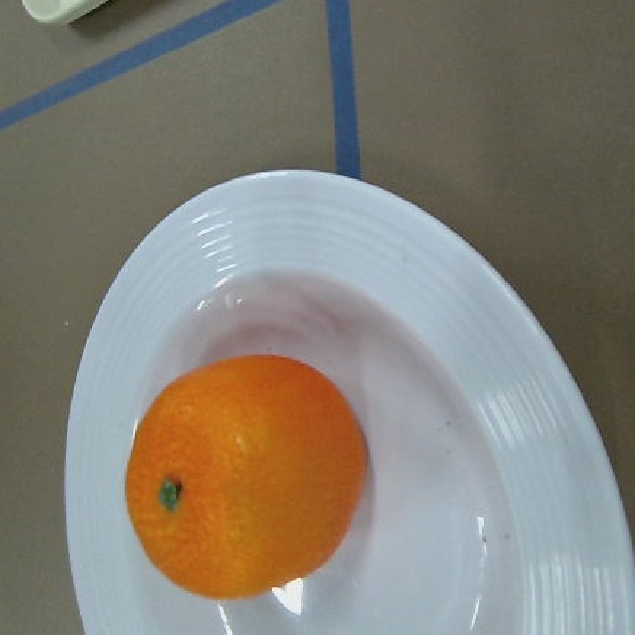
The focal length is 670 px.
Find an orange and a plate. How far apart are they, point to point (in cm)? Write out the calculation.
Orange: pixel (249, 460), depth ≈ 18.3 cm
Plate: pixel (488, 532), depth ≈ 19.3 cm
Gap in the image plane ≈ 7.0 cm
Depth gap = 19.3 - 18.3 = 1.0 cm
Distance = √(gap in the image plane² + depth gap²) = √(7.0² + 1.0²) = 7.1 cm
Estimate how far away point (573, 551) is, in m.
0.153
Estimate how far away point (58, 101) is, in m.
0.339
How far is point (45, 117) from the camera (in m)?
0.346
